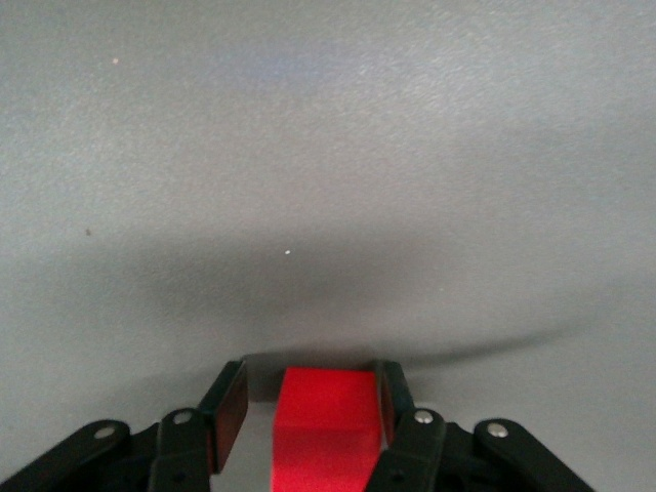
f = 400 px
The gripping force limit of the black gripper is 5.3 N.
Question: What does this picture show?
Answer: The picture shows a black two-fingered gripper with a red block between its fingers, set against a plain grey surface.

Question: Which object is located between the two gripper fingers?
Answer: A red block is located between the two gripper fingers.

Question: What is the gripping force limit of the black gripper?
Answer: The gripping force limit of the black gripper is 5.3 N.

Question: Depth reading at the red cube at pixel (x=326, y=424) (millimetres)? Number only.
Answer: 123

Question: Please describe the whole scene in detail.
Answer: A plain grey surface with soft shadows and a few tiny specks fills most of the view. At the bottom edge, a red block is positioned between the two black fingers of a gripper. Round metallic fasteners are visible on the gripper's linkages.

